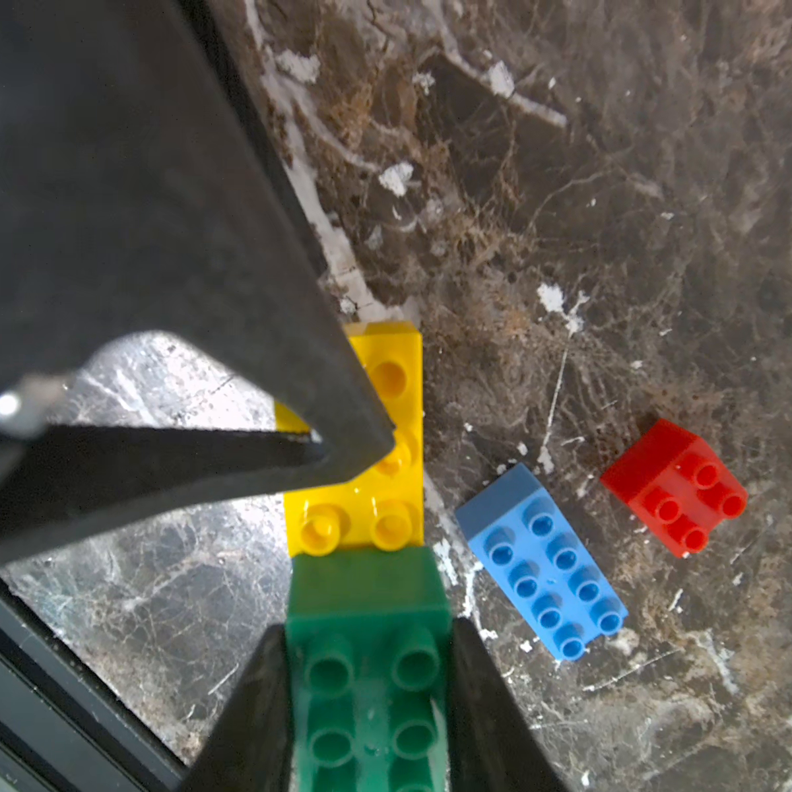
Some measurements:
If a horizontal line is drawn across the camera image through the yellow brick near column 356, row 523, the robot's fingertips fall below it.
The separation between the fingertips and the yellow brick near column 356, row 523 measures 2.5 cm.
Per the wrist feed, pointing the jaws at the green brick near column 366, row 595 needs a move up.
